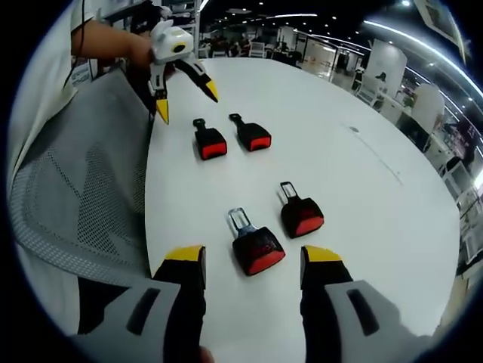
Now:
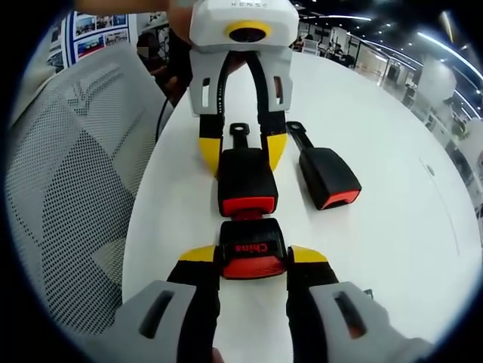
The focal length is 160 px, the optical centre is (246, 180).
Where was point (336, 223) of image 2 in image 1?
[262, 157]
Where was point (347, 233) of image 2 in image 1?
[270, 161]
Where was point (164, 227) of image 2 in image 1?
[168, 173]
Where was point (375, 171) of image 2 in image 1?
[293, 132]
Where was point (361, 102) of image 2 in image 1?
[290, 91]
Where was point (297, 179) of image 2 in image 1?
[237, 141]
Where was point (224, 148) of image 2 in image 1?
[193, 133]
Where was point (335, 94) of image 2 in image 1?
[268, 90]
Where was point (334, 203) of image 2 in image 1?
[257, 146]
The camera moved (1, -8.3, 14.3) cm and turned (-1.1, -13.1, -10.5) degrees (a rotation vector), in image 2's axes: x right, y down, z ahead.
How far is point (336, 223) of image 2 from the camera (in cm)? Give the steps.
Match in image 1: (262, 157)
Lens distortion: too large to triangulate
Estimated depth: about 14.7 cm
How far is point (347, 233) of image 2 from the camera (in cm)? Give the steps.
Match in image 1: (270, 161)
Lens distortion: too large to triangulate
Estimated depth: about 13.9 cm
